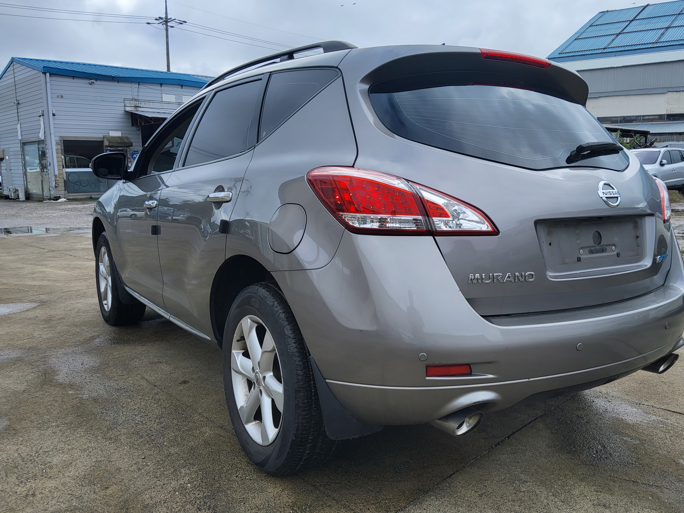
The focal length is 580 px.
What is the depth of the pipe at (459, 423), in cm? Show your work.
Edge pixels: (439, 429), (481, 412)
Actual size: about 14.2 cm
Size in the image = sqrt((481 - 439)^2 + (429 - 412)^2) = 45 px
Distance from the camera = focal length * actual size / size in the image = 580 * 14.2 / 45 = 183.0 cm
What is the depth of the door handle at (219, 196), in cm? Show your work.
Edge pixels: (207, 198), (232, 196)
Actual size: about 9.9 cm
Size in the image = sqrt((232 - 207)^2 + (198 - 196)^2) = 25 px
Distance from the camera = focal length * actual size / size in the image = 580 * 9.9 / 25 = 229.7 cm
